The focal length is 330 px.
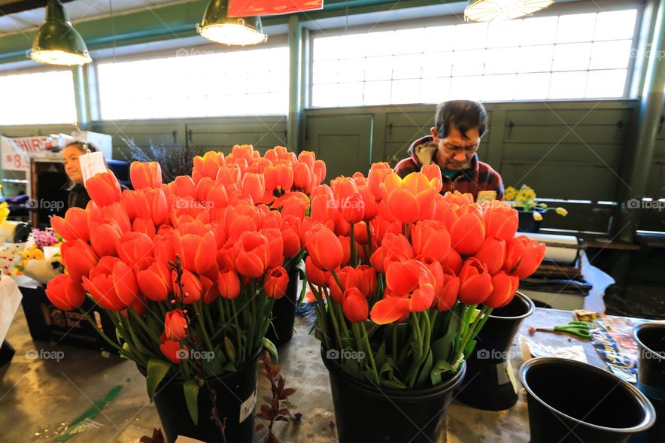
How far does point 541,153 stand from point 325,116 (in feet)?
8.20

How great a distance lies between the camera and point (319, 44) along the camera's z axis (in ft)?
14.1

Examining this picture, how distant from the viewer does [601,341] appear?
3.08ft

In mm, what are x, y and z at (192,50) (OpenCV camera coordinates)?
(-2098, -2563, 4937)

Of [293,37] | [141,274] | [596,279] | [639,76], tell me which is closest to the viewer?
[141,274]

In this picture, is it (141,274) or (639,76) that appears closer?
(141,274)

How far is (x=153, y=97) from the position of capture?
18.5 feet

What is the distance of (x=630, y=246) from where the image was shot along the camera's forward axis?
319 cm

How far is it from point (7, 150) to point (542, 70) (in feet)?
27.7

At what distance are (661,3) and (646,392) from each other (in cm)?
403

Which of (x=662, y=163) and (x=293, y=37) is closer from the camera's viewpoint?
(x=662, y=163)

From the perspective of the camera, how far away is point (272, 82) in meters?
4.82

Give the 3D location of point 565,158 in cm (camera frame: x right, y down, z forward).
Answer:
(245, -66, 349)

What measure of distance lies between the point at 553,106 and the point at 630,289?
6.61 feet

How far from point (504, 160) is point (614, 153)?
1.01 meters

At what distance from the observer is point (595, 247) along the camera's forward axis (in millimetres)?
3304

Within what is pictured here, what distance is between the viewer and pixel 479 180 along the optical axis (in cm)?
212

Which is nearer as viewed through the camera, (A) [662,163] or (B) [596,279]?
(B) [596,279]

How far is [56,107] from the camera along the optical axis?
250 inches

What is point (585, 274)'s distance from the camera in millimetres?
2319

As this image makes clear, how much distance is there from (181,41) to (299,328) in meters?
5.37

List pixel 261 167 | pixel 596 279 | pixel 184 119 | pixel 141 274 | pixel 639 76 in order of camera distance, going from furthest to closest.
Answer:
pixel 184 119 > pixel 639 76 > pixel 596 279 > pixel 261 167 > pixel 141 274

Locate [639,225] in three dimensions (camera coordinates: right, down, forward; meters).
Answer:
(3.03, 0.04, 3.28)
